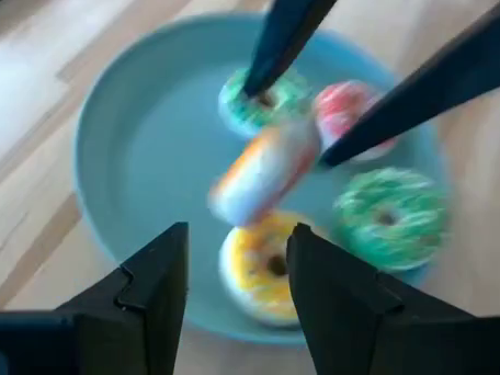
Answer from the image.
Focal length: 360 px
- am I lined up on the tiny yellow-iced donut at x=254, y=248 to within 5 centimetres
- yes
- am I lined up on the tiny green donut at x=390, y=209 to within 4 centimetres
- no
